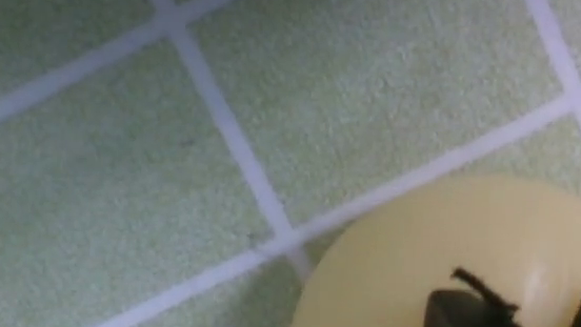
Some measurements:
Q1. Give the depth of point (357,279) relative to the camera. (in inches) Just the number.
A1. 5.3

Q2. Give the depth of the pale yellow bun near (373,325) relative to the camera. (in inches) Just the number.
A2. 5.1

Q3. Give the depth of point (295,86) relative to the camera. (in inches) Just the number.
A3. 5.6

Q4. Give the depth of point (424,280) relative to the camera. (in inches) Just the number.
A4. 4.9

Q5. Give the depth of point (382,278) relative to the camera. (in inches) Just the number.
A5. 5.1

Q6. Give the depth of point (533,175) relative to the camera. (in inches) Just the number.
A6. 5.9

